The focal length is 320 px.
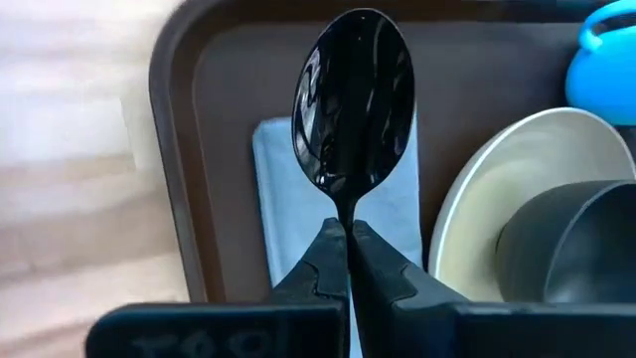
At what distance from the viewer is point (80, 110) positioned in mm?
177

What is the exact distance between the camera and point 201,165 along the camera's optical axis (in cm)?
19.8

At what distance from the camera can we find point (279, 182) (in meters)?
0.22

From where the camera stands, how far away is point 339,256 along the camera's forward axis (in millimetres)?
78

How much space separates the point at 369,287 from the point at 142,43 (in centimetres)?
18.7

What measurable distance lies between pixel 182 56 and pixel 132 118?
4.7cm

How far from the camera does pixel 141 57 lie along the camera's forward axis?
183mm

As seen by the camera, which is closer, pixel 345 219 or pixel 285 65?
pixel 345 219

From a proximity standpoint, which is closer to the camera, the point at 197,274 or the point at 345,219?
the point at 345,219

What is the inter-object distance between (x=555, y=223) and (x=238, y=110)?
23.8 centimetres

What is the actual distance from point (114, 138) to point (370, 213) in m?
0.17

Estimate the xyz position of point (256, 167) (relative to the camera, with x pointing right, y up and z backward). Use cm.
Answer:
(-4.2, 1.0, -21.1)

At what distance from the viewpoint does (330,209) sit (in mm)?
234

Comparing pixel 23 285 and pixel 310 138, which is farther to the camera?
pixel 23 285

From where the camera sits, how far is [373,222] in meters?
0.24

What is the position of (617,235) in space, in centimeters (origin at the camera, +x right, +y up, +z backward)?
(27.5, -4.9, -29.5)

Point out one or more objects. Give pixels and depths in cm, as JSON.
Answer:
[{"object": "shiny dark spoon", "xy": [354, 99], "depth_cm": 9.2}]

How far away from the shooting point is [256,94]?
0.683ft
